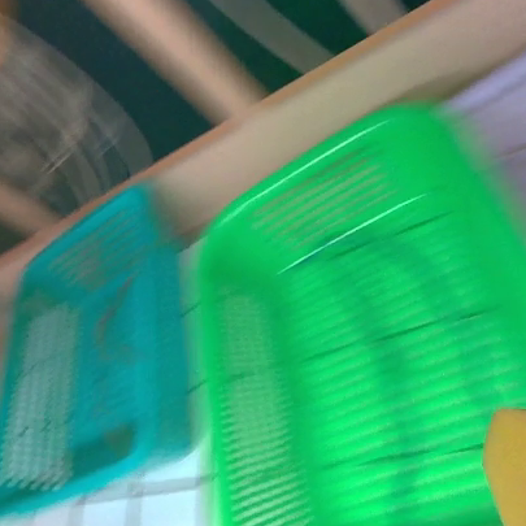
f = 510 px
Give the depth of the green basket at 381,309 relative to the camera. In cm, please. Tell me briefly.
46.2 centimetres or so.

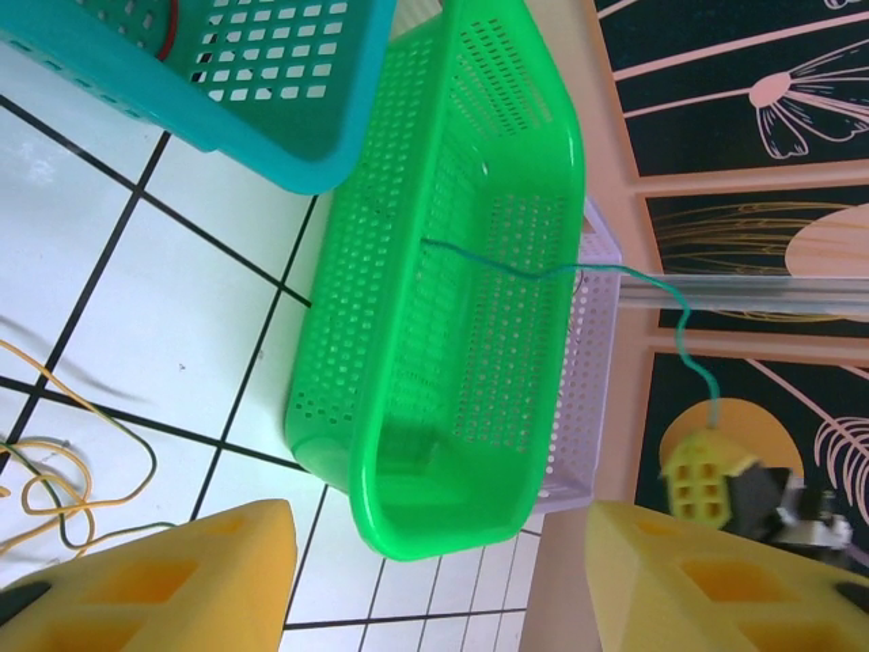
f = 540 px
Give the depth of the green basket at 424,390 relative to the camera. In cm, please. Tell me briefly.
47.2 centimetres or so.

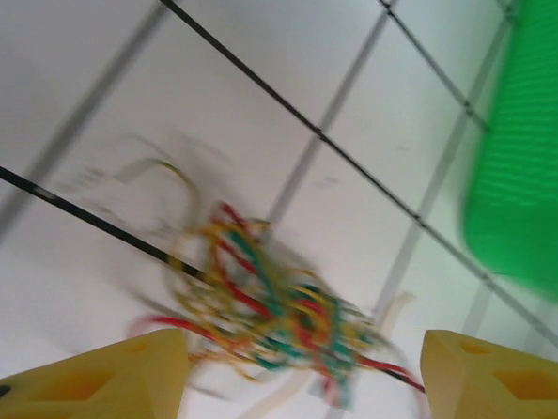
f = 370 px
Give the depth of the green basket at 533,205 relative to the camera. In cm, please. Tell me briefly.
22.3 centimetres or so.

